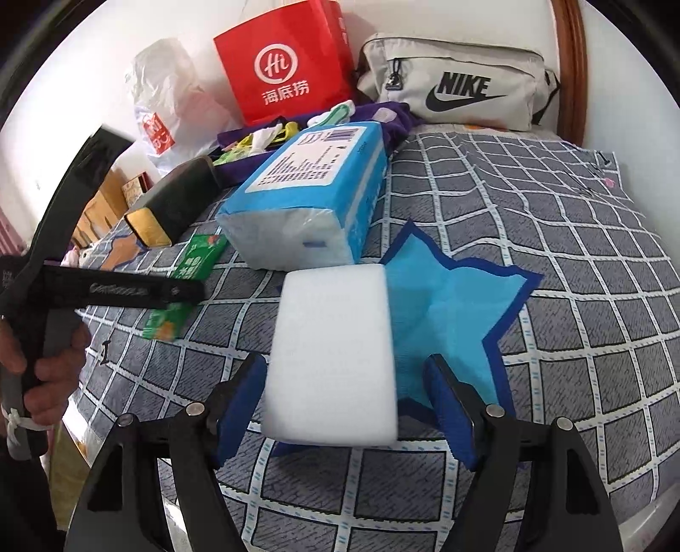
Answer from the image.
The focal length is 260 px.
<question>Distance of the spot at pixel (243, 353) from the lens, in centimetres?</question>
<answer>14.5 cm.</answer>
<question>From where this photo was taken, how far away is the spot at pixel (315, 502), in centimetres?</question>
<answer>8.5 cm.</answer>
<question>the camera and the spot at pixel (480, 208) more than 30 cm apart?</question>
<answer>No.</answer>
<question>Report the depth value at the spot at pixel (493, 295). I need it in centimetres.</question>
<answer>12.8 cm.</answer>
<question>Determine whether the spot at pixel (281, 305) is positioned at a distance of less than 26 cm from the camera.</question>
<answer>Yes.</answer>
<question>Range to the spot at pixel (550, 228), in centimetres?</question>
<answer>15.8 cm.</answer>
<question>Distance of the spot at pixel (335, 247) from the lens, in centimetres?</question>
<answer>15.1 cm.</answer>
